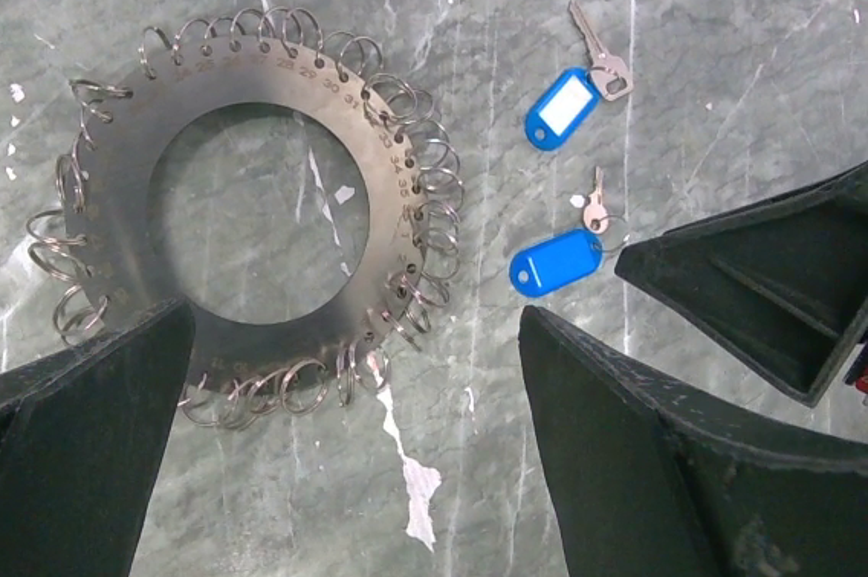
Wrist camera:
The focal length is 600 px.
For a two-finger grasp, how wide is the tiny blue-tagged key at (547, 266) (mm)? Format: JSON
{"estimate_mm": 21}

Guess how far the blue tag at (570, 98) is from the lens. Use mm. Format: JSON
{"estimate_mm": 284}

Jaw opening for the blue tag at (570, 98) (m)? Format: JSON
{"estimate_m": 0.022}

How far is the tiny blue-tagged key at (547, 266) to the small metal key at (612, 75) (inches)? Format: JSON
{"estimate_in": 4.0}

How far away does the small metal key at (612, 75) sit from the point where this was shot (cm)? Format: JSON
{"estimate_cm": 29.0}

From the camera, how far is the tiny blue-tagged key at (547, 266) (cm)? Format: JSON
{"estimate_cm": 27.0}

